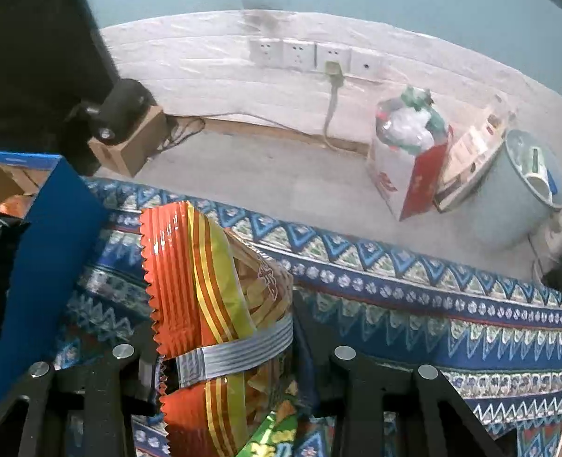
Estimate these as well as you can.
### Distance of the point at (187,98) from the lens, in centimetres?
I'd estimate 83.2 centimetres.

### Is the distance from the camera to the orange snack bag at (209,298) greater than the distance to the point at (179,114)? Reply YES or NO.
NO

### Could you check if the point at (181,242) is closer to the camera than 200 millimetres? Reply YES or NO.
YES

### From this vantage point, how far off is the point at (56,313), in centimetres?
Looks like 23.1 centimetres.

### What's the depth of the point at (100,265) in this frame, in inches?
Approximately 10.4 inches.

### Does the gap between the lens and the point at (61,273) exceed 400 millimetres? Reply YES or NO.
NO

